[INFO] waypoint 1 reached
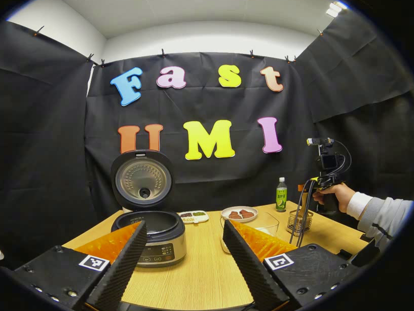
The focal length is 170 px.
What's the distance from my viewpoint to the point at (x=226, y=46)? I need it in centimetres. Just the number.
119.6

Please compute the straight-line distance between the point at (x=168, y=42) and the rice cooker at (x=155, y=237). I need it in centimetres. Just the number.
199.2

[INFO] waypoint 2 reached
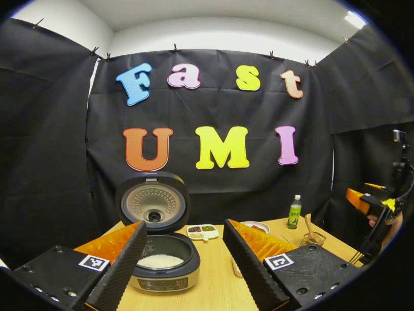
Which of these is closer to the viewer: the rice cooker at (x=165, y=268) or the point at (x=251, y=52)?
rice cooker at (x=165, y=268)

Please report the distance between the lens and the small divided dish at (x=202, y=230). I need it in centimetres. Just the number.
76.7

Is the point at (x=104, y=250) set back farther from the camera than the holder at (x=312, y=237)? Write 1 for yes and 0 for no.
0

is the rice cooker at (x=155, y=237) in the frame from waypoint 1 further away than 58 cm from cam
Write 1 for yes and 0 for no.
0

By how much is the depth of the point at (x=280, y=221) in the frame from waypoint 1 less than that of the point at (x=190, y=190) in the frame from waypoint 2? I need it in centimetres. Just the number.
31.8

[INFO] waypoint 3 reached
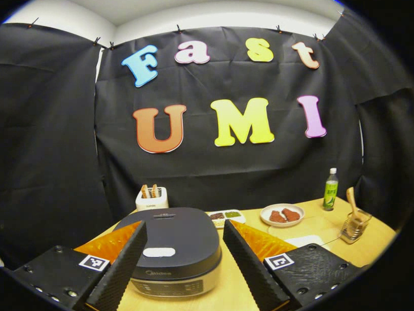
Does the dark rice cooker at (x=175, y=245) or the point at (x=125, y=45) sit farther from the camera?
point at (x=125, y=45)

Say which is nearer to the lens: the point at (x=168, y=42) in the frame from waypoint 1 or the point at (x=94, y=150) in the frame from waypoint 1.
point at (x=94, y=150) in the frame from waypoint 1

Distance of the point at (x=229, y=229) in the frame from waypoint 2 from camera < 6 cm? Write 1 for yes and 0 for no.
0

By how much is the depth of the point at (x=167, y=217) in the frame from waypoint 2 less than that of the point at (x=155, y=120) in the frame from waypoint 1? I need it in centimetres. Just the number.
61.1

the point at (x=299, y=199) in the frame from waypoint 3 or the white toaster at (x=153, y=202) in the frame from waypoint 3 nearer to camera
white toaster at (x=153, y=202) in the frame from waypoint 3

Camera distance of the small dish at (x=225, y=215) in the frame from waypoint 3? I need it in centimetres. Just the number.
69.6

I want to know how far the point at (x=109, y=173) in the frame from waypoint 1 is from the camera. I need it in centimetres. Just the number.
95.0

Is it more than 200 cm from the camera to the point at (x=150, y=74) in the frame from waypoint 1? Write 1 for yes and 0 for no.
0

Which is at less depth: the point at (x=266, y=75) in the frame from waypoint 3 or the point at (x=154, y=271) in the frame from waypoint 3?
point at (x=154, y=271) in the frame from waypoint 3

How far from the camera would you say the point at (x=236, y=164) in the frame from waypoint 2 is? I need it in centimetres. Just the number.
103.3

